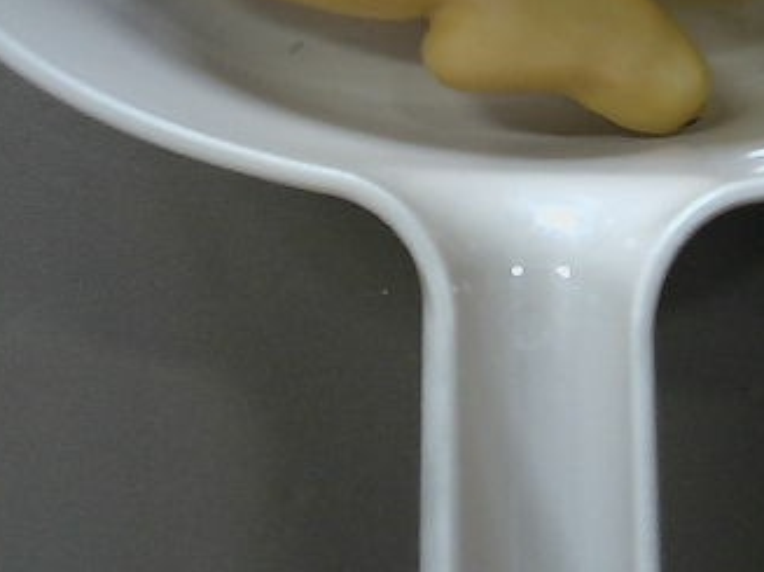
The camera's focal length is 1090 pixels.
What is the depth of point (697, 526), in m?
0.21
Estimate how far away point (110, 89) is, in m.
0.16
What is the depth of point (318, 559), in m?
0.21
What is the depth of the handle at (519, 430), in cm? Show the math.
Actual size ~ 2.8 cm
Endpoints: (424, 430), (653, 430)
Size in the image = 653 - 424 = 229 px
Distance = focal length * actual size / size in the image = 1090 * 2.8 / 229 = 13.3 cm
